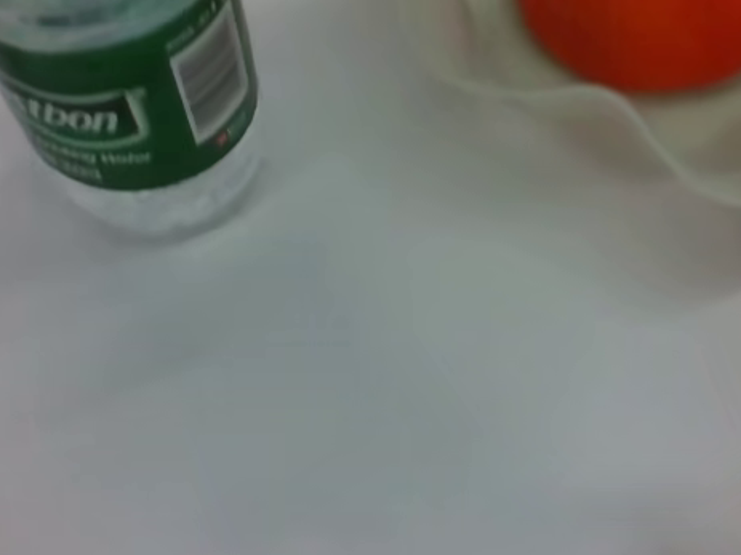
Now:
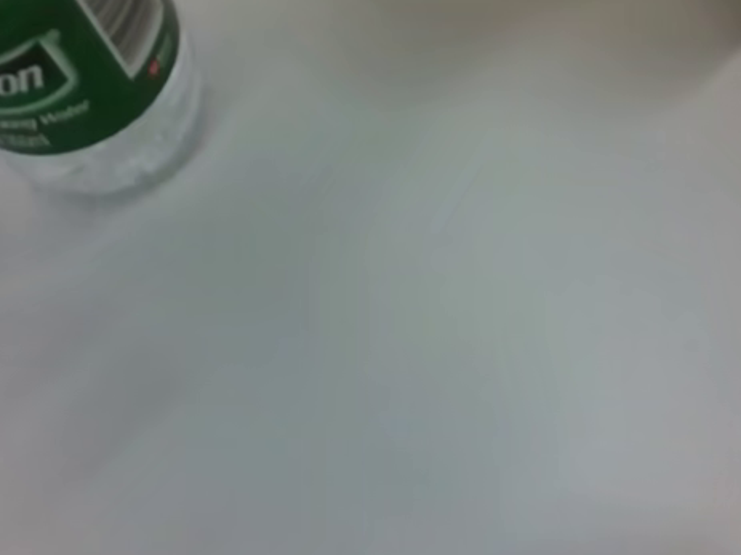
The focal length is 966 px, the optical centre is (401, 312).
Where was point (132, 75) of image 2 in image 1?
[199, 141]
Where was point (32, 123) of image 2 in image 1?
[92, 158]
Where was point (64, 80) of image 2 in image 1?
[135, 131]
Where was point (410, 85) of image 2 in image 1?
[452, 217]
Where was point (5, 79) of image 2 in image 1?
[81, 116]
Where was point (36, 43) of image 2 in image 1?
[120, 95]
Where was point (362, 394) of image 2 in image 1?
[320, 499]
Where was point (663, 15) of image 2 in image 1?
[703, 224]
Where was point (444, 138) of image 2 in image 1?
[469, 276]
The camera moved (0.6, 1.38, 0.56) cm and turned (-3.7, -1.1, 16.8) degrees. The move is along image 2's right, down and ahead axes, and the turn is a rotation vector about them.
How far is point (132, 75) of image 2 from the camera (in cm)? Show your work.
In image 1: (199, 141)
Lens distortion: small
Corrected for the turn = (199, 141) rotated by (3.7, 1.1, -16.8) degrees = (166, 142)
Disparity in y = 142 - 75 = 67 px
Pixels from centre = 142 - 312 = -170 px
Depth = (focal length * move down - pixels from centre * move ahead) / disparity = (966 * 1.38 - (-170) * 0.56) / 67 = (1333.08 - (-95.2)) / 67 = 1428.28 / 67 = 21.3 cm
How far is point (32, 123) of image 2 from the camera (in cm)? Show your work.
In image 1: (92, 158)
Lens distortion: small
Corrected for the turn = (92, 158) rotated by (3.7, 1.1, -16.8) degrees = (69, 189)
Disparity in y = 189 - 123 = 66 px
Pixels from centre = 189 - 312 = -123 px
Depth = (focal length * move down - pixels from centre * move ahead) / disparity = (966 * 1.38 - (-123) * 0.56) / 66 = (1333.08 - (-68.88)) / 66 = 1401.96 / 66 = 21.2 cm
